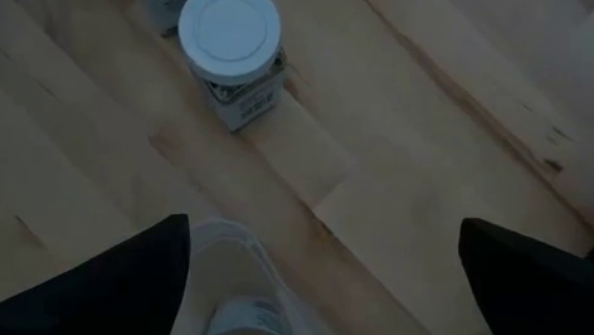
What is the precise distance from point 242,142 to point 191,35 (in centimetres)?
11.2

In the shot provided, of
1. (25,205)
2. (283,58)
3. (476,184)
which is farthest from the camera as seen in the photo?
(476,184)

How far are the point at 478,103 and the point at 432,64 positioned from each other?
4.5cm

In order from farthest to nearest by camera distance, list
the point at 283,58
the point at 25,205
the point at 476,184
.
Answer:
the point at 476,184
the point at 25,205
the point at 283,58

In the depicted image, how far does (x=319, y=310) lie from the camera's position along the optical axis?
0.893 feet

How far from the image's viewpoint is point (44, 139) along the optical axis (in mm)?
266

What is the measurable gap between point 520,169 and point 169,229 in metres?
0.279

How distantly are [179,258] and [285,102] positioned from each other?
202 millimetres

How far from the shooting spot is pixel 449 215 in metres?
0.288

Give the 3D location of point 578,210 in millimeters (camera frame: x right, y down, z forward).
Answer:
(205, 32, 298)

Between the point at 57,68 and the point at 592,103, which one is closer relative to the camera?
the point at 57,68

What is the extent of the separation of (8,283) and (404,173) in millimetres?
269

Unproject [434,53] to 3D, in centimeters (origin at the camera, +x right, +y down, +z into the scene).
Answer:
(10.2, -8.4, 30.0)

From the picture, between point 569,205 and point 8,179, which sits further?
point 569,205

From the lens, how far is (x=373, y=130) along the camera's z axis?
289mm

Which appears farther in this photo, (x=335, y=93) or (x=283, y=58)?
(x=335, y=93)

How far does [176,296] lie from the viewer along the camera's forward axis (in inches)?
3.77

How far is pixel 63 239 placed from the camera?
0.261 meters

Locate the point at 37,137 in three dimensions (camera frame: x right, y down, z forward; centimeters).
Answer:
(-17.1, -2.0, 26.6)

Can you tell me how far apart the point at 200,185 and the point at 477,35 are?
231 mm

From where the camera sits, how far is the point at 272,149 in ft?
0.921

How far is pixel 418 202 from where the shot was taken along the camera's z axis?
28.7 cm

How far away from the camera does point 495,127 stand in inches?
11.75
